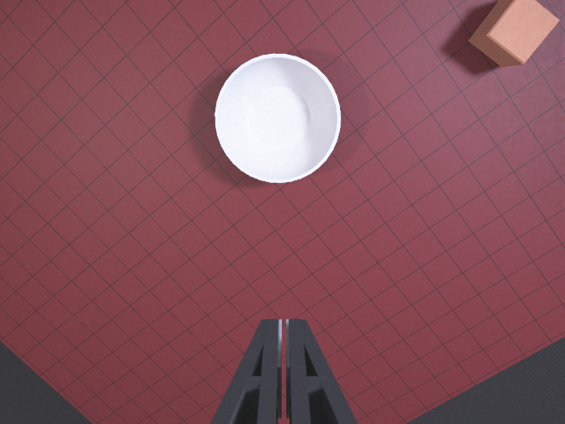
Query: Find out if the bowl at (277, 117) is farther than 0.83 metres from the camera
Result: No
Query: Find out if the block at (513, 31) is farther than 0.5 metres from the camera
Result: No
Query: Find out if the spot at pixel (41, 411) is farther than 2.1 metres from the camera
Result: No
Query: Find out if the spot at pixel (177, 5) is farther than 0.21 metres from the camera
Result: Yes
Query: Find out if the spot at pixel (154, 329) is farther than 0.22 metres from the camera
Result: Yes
